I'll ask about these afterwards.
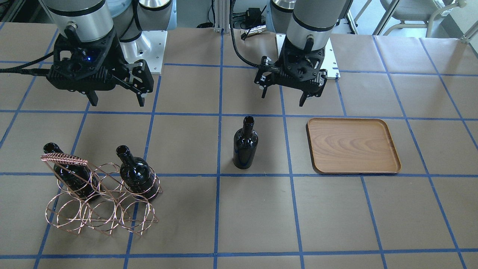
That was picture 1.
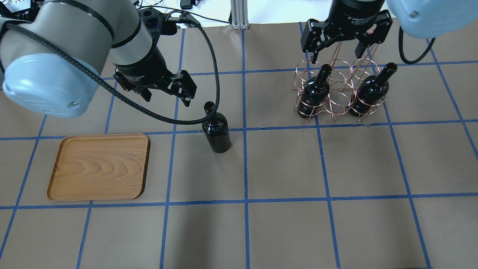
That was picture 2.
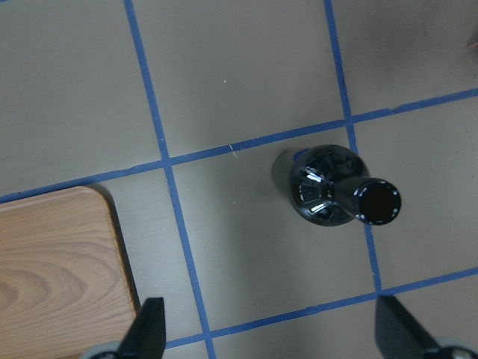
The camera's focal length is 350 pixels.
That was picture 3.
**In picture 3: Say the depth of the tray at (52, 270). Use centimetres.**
about 44.9 centimeters

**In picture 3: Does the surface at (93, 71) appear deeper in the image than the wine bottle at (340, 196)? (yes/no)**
yes

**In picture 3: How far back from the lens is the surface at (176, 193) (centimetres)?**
about 44.7 centimeters

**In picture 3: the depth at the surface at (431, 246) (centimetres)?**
about 46.8 centimeters

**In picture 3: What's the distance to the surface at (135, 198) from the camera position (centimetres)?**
about 44.5 centimeters

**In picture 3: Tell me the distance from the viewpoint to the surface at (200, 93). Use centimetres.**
about 43.6 centimeters

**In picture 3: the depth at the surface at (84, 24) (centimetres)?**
about 42.3 centimeters

